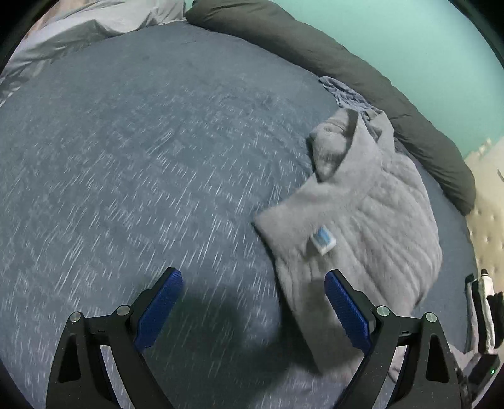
How much distance separates the camera from the small white-and-blue label? A rough figure will do. Say it as you would aloud. -> thirteen centimetres
Please tell me whether the bluish cloth or the blue bedcover is farther from the camera. -> the bluish cloth
Which has more distance from the camera: the dark grey bolster or the grey ribbed fleece garment? -> the dark grey bolster
